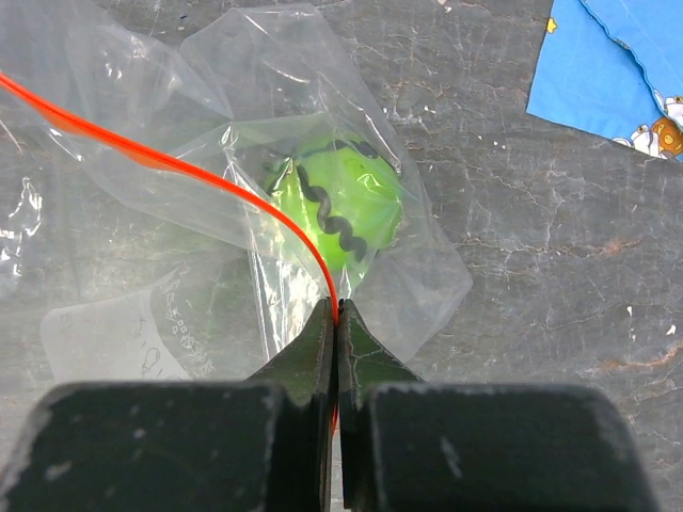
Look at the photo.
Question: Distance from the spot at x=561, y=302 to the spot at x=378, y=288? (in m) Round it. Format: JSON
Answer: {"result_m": 0.15}

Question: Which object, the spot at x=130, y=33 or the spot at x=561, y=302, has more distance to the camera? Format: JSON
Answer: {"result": "spot at x=561, y=302"}

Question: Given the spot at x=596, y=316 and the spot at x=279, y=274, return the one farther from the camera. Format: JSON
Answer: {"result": "spot at x=596, y=316"}

